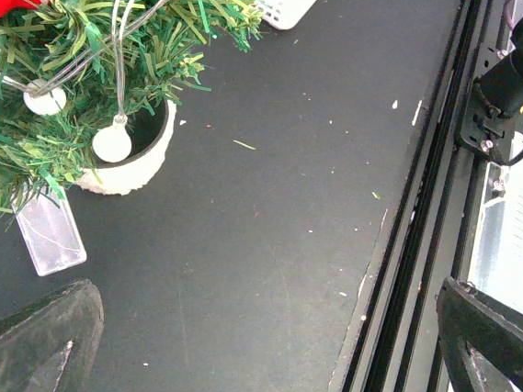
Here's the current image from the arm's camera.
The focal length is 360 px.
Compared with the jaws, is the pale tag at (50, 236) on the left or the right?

Left.

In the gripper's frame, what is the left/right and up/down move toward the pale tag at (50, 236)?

16.4 cm to the left, 8.2 cm down.

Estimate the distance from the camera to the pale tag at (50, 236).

About 26.3 cm.

